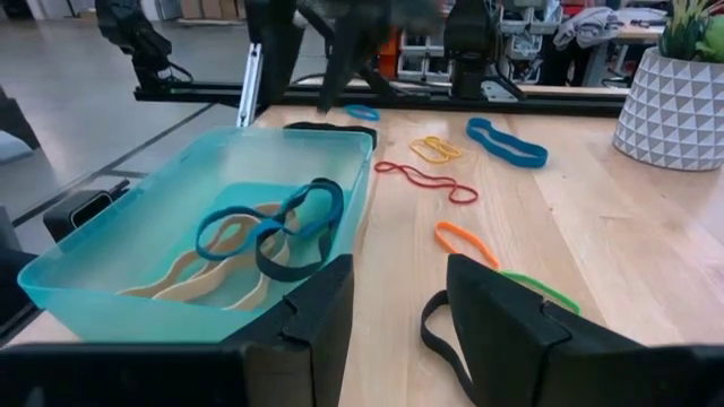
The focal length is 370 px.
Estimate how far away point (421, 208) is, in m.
0.390
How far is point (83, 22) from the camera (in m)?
5.307
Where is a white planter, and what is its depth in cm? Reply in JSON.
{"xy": [670, 129], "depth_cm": 43.5}
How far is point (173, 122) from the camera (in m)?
2.868
